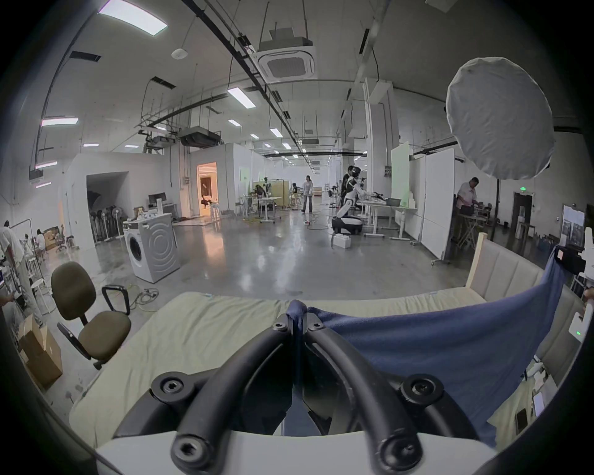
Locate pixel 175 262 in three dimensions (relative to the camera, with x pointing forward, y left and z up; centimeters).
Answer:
(214.1, 176.2, -34.5)

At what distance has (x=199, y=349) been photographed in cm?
55.7

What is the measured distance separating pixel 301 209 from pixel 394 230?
3.741 m

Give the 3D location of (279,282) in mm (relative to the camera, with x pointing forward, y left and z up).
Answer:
(2024, 205, -518)

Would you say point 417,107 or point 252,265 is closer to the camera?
point 252,265

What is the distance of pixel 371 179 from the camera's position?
521.2 cm

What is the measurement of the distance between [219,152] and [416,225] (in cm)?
702.5

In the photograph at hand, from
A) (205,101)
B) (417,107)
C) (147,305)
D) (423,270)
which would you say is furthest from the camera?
(417,107)

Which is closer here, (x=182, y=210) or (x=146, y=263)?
(x=146, y=263)

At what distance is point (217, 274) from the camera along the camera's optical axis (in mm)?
2197

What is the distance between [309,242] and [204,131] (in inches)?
215.40

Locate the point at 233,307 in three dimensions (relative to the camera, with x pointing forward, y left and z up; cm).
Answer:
(86.1, 34.1, -36.9)

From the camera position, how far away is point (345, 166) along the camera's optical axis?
20.894 feet

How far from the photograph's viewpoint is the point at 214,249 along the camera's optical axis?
3168 millimetres

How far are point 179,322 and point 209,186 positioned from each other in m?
7.253

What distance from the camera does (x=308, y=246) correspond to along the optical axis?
3197 mm

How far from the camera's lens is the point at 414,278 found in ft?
6.146

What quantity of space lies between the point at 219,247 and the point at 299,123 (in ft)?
20.967

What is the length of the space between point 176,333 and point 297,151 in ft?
24.621

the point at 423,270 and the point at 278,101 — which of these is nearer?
the point at 423,270

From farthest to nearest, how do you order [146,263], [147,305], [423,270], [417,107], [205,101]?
[417,107] > [205,101] > [423,270] > [146,263] > [147,305]

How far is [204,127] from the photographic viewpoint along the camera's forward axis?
527.5cm

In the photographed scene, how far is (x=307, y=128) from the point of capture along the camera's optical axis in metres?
6.765
